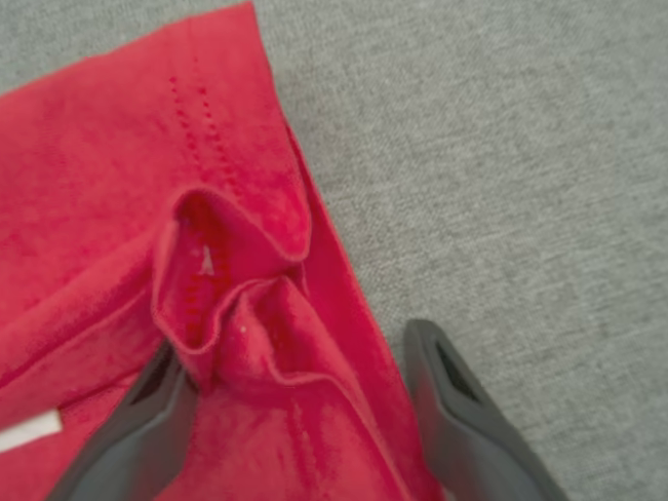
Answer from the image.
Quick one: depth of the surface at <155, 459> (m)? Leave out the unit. 0.074
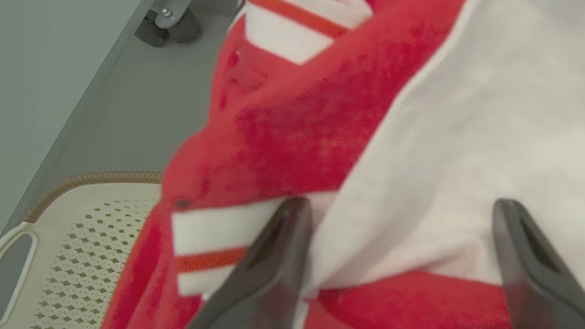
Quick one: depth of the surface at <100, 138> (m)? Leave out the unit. 0.760
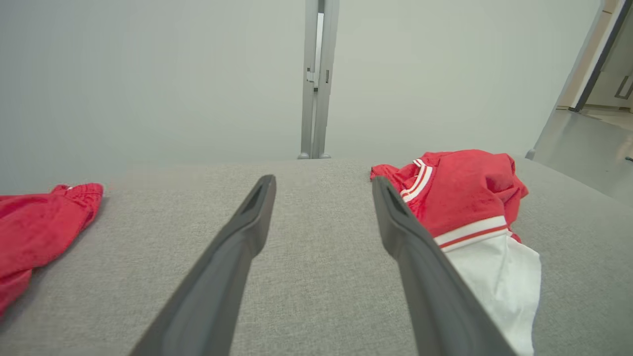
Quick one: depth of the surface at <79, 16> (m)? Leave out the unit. 0.520
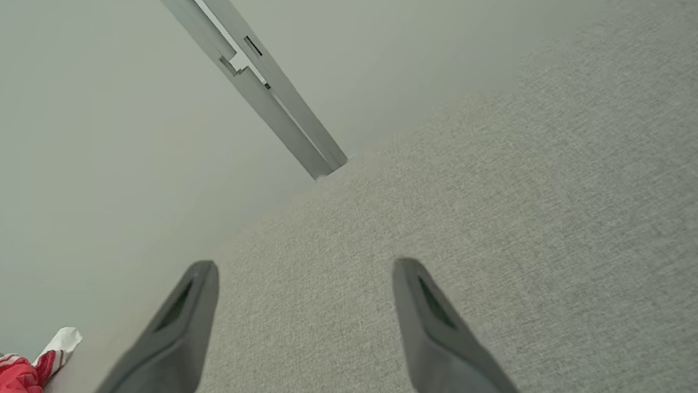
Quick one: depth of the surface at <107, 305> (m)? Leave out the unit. 0.958
